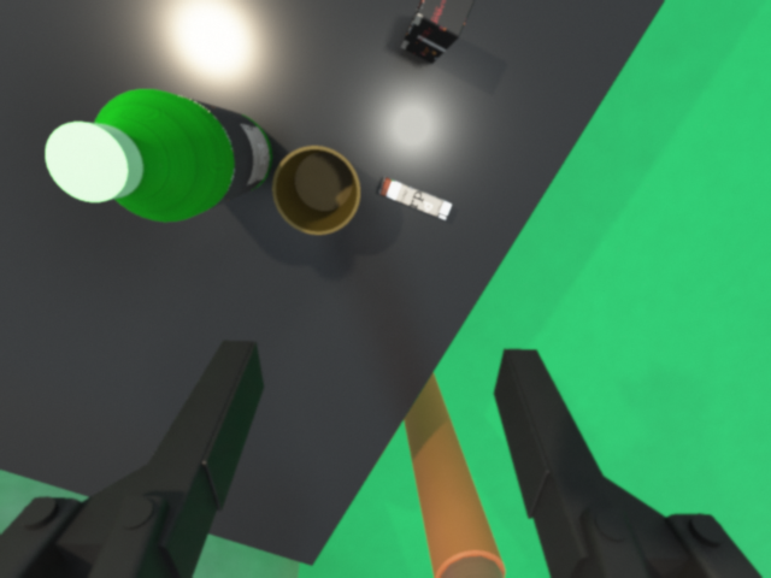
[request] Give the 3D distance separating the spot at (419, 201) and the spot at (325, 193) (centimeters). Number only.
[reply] 8.5
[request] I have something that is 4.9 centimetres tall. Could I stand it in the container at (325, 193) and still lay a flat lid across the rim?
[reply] yes
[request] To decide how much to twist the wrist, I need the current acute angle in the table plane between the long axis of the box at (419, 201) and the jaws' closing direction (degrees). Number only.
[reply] 20
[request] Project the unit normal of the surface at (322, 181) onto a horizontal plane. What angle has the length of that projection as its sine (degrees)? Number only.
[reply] 0
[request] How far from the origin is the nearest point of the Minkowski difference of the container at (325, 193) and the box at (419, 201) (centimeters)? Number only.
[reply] 2.1
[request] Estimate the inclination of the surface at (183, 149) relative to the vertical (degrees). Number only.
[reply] 26
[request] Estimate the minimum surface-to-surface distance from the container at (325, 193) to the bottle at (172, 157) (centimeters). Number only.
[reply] 1.7
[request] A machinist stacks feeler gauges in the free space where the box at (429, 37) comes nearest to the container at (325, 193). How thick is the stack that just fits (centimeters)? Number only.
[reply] 9.7
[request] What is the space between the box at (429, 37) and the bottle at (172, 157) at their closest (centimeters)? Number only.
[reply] 13.5
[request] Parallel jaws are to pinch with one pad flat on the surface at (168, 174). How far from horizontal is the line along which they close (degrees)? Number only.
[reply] 26
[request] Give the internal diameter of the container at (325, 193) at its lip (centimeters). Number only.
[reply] 5.7
